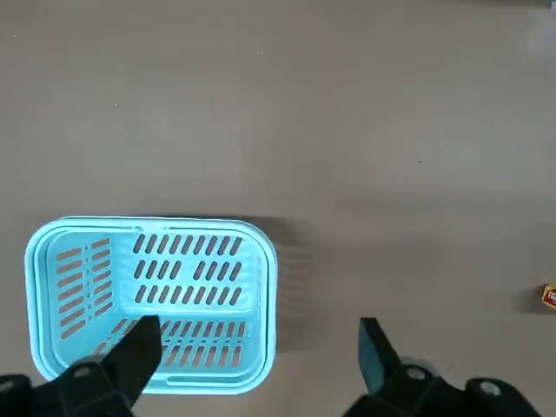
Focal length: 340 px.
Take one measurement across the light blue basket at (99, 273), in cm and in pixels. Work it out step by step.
Physical size ≈ 32.0 cm
Opposite edges: (28, 303), (275, 306)
Size in pixels = sqrt((275 - 28)^2 + (306 - 303)^2) = 247 px
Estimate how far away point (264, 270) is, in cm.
43.2
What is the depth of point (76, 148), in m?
0.584
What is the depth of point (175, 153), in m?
0.586
